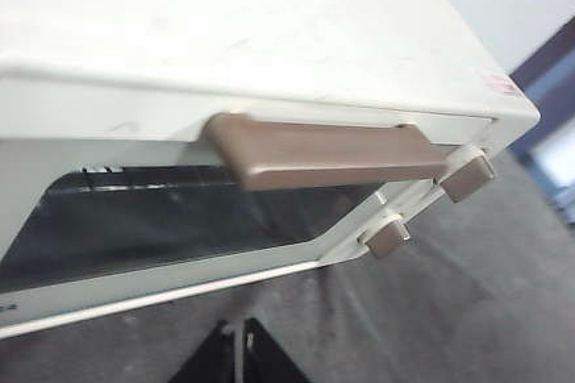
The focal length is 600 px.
(1) Measure the sideways offset of the oven seen at x=204, y=74 from the jaws. Report lengths in meters. Round it.
Solution: 0.01m to the left
(2) Homework: given the wrist camera view, must the robot's hand move up or down to point directly at the oven seen at x=204, y=74?
Solution: up
